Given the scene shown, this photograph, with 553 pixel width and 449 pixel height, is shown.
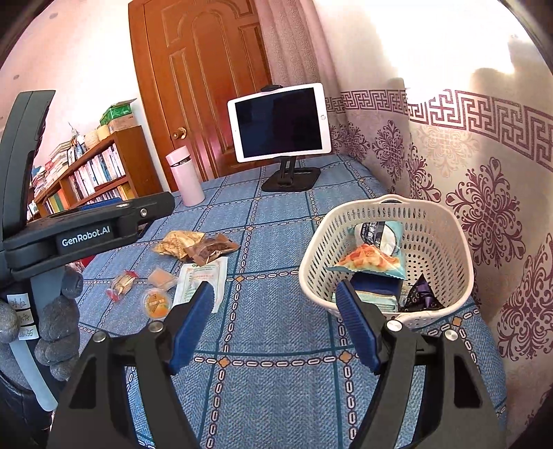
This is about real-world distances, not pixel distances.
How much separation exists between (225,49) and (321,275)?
1146mm

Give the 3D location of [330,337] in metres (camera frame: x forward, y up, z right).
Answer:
(0.192, -0.112, 0.056)

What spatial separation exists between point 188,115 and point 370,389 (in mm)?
1262

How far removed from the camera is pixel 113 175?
977 mm

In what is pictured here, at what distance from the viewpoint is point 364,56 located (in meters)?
0.312

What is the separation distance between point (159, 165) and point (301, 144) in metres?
1.034

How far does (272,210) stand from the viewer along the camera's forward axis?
442mm

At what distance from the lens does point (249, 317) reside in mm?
237

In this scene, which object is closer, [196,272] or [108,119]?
[196,272]

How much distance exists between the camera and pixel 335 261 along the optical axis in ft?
0.820

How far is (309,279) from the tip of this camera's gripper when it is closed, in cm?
7.7

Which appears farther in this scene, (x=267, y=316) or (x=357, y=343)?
(x=267, y=316)

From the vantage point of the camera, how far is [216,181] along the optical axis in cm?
69.2

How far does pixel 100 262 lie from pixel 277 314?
1.628 feet

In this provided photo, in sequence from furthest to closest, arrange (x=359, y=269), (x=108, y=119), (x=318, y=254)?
(x=108, y=119) > (x=318, y=254) > (x=359, y=269)

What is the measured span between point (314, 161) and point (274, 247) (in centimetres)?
40.1

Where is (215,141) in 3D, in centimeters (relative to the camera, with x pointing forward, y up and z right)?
(105.5, 46.9, -32.5)

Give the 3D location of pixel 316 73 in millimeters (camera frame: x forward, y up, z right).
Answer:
(535, 488, 129)

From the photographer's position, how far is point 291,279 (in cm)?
27.2

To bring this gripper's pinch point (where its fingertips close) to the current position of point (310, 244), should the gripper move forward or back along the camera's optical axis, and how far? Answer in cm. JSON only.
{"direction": "forward", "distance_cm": 9.0}

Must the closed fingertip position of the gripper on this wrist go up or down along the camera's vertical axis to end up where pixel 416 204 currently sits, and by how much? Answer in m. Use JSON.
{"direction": "up", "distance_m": 0.065}

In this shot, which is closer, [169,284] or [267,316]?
[267,316]

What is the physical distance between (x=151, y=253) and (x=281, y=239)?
28.5 centimetres

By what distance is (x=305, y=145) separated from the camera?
0.455 metres

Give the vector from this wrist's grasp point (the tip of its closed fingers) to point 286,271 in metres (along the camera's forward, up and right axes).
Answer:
(0.157, -0.024, 0.013)

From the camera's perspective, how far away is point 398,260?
0.184m

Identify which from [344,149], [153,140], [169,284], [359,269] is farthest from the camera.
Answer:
[153,140]
